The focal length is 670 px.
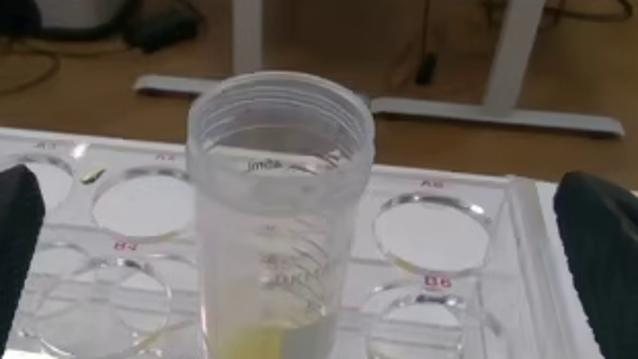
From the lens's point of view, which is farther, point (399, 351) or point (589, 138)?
point (589, 138)

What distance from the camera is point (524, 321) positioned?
0.154 m

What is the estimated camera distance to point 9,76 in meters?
1.720

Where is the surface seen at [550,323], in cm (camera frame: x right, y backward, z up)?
(5.0, -15.0, -3.2)

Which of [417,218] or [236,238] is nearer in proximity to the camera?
[236,238]

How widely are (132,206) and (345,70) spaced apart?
1.673 metres

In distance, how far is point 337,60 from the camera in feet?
6.194

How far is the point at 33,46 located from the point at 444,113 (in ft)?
3.794

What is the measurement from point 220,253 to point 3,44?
200.3 centimetres

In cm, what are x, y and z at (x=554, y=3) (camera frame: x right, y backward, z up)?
(74.3, -224.2, 55.7)

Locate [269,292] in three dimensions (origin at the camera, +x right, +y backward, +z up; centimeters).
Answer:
(-0.9, -12.1, -2.1)

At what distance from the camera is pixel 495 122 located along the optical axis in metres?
1.640

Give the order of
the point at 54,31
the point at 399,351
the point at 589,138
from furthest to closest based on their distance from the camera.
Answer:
the point at 54,31
the point at 589,138
the point at 399,351

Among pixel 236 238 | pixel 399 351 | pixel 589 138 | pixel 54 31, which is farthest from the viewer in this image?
pixel 54 31

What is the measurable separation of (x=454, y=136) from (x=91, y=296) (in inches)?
57.85

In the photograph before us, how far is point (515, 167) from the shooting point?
5.015ft

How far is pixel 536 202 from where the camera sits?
177mm

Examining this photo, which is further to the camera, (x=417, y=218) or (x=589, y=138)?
(x=589, y=138)

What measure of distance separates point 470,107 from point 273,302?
1.567m

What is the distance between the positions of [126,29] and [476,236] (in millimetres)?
1810

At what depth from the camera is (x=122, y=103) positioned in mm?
1640

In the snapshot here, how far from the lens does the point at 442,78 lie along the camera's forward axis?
1.824 m

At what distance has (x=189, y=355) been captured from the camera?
0.193m
